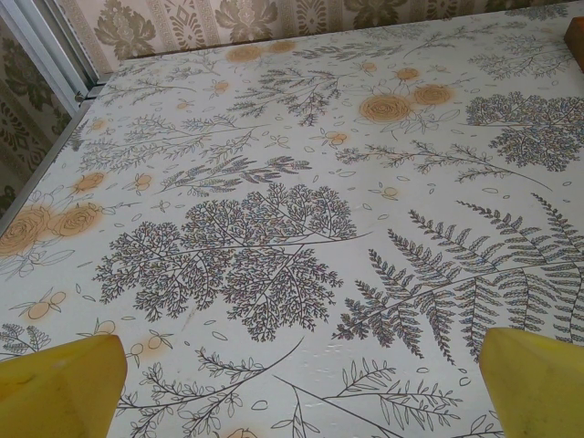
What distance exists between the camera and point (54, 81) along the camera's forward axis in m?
0.41

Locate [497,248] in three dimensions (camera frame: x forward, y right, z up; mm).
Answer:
(187, 108, -15)

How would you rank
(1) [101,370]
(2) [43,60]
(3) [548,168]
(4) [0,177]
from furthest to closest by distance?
(2) [43,60] → (4) [0,177] → (3) [548,168] → (1) [101,370]

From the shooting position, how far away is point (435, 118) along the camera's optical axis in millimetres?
266

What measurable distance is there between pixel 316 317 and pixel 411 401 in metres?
0.06

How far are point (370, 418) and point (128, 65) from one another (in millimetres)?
428

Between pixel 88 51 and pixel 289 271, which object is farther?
pixel 88 51

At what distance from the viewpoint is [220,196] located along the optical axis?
24.1 cm

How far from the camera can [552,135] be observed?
0.780 ft

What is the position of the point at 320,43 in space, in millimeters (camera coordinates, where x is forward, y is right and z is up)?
(374, 27, 186)

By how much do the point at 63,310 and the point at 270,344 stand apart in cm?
12.1

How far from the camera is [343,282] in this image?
186 mm

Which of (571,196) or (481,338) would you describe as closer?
(481,338)

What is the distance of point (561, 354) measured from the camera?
0.07 meters

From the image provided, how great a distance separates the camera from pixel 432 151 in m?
0.24

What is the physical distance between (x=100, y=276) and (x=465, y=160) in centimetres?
24.0

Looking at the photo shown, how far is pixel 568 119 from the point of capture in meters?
0.25

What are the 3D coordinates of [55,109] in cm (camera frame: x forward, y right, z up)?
(41.2, -28.1, 13.0)

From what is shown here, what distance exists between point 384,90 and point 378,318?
8.08 inches

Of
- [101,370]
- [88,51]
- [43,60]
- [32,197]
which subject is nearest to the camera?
[101,370]

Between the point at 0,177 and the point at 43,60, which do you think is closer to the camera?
the point at 0,177

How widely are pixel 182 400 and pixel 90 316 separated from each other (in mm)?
75

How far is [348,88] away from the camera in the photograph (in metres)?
0.31
